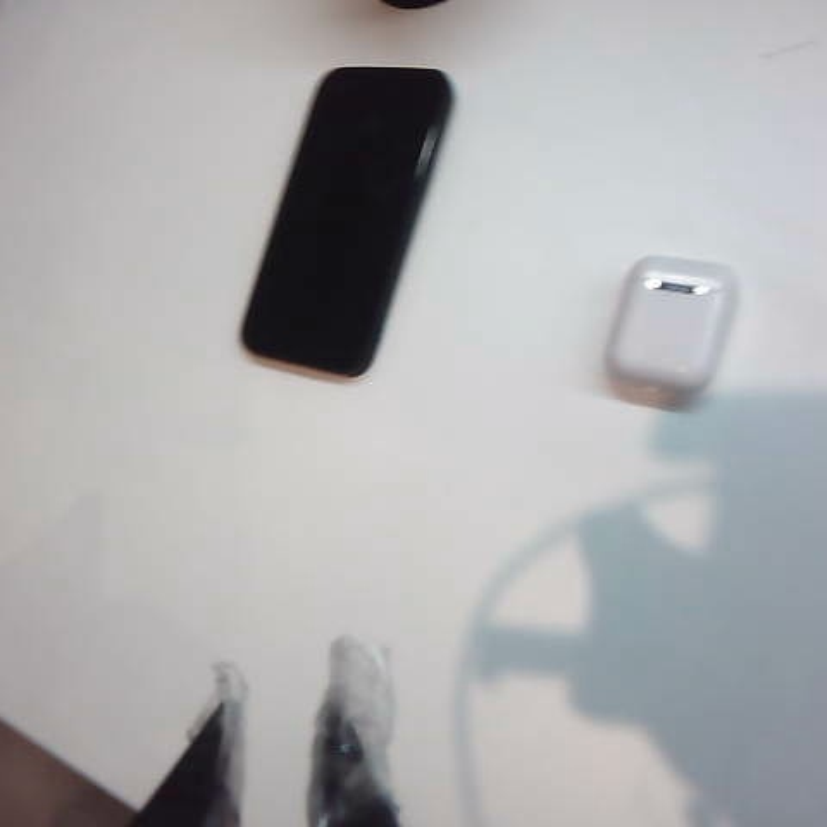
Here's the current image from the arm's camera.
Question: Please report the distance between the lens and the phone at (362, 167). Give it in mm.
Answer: 414 millimeters

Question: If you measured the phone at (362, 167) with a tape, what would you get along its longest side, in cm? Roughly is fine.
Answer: 17 centimeters

